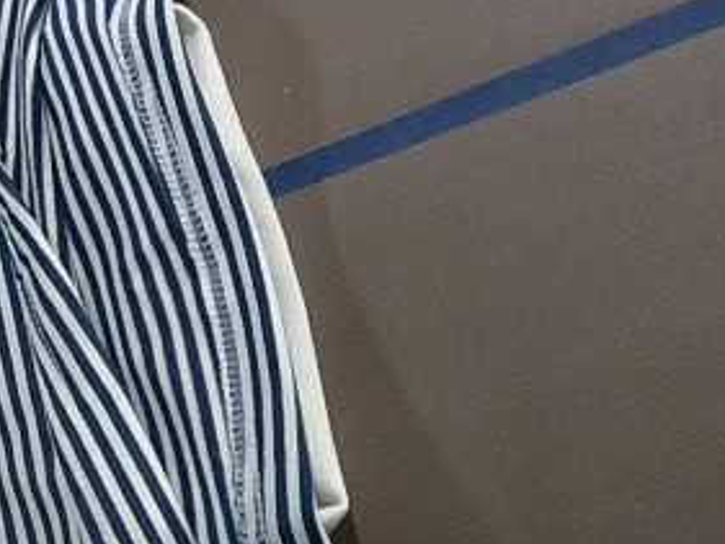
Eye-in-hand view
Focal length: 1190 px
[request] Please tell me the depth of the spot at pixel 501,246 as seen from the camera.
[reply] about 12.1 inches
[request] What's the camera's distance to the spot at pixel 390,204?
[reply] about 12.7 inches
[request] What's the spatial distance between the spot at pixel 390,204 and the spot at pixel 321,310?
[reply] about 1.3 inches
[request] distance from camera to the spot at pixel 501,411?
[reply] about 11.5 inches
